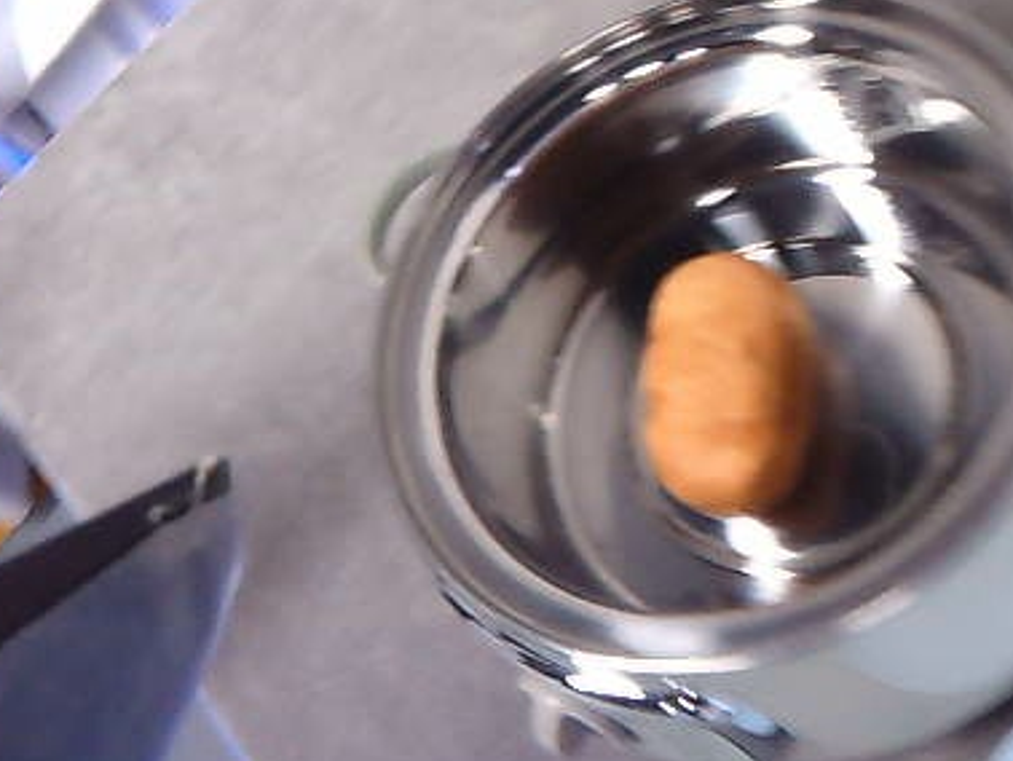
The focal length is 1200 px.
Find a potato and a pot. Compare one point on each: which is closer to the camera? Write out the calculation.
Potato: pixel (727, 384), depth: about 38.5 cm
Pot: pixel (861, 668), depth: about 32.7 cm
Depths: 32.7 < 38.5
Closer: pot
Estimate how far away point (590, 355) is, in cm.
46.5
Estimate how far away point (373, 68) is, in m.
0.696
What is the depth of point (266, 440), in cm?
58.7
